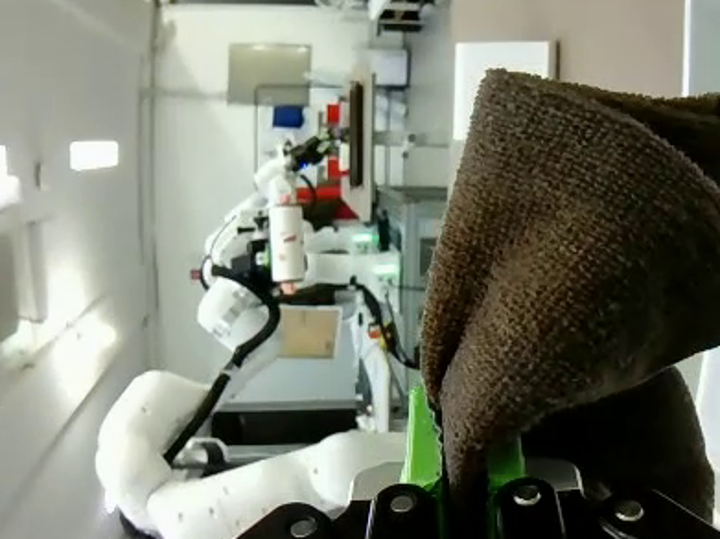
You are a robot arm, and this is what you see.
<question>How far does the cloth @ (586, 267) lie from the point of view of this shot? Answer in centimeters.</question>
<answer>It's about 10.8 centimeters away.</answer>
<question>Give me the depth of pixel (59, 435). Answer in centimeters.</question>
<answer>Roughly 354.4 centimeters.</answer>
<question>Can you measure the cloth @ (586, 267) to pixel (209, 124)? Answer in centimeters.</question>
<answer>My estimate is 607.8 centimeters.</answer>
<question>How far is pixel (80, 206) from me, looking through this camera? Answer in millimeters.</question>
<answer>The depth is 4096 millimeters.</answer>
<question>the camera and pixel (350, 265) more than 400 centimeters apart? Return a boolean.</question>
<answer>False</answer>
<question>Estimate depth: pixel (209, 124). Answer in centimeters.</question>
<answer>It's roughly 587.7 centimeters from the lens.</answer>
